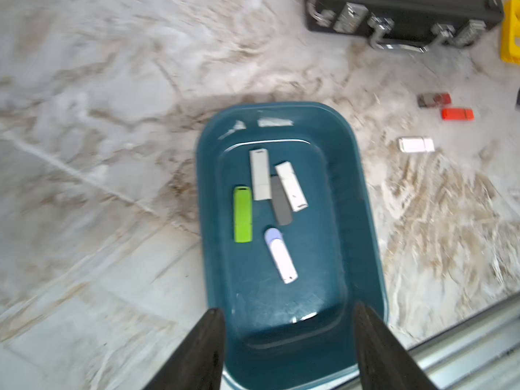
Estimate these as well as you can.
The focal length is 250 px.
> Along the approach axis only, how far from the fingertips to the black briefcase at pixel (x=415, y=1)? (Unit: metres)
0.322 meters
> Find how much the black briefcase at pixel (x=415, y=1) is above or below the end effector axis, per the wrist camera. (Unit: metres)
up: 0.137 meters
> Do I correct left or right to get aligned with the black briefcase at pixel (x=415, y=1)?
right
